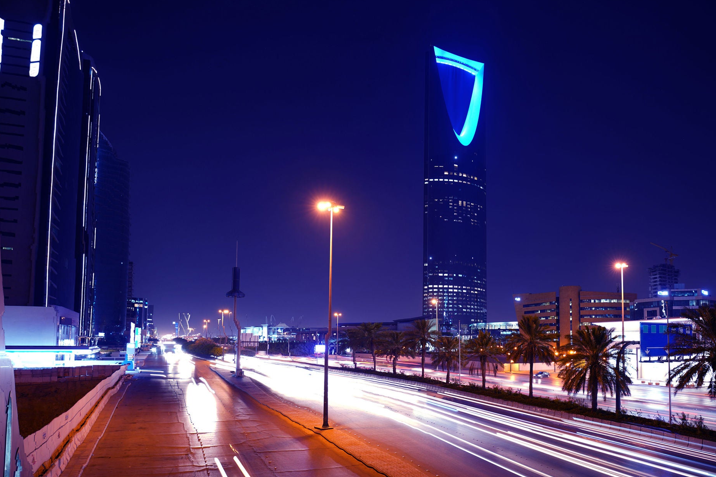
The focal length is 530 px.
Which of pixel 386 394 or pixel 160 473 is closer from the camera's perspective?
pixel 160 473

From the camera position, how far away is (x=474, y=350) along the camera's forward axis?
150 feet

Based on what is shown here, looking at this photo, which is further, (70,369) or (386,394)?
(70,369)

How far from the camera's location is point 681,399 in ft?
147

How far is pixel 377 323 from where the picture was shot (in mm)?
62424

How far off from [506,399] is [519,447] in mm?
15082

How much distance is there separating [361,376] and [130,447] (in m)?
39.7

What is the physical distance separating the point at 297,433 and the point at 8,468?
17710mm

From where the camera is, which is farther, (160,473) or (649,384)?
(649,384)

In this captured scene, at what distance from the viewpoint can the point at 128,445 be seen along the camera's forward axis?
67.4 ft

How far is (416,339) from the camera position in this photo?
54.1 metres

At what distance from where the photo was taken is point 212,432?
23.4 meters

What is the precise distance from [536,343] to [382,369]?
119 feet

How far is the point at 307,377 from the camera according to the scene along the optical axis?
5819 centimetres

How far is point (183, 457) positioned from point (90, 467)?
2930 mm

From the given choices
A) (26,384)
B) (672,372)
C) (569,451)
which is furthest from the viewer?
(26,384)

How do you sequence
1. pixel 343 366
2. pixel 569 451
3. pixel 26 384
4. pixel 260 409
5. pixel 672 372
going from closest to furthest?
pixel 569 451 → pixel 672 372 → pixel 260 409 → pixel 26 384 → pixel 343 366

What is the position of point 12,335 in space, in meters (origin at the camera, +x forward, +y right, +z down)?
(78.90, -51.33, 14.39)

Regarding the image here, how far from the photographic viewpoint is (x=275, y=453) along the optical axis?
63.3 feet

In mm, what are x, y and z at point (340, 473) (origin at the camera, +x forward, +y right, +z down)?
(16481, -533, 7320)

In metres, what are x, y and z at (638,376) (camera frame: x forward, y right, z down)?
(60.10, 31.93, 15.70)

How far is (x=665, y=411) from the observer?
35.6 m

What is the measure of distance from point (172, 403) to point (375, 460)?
800 inches
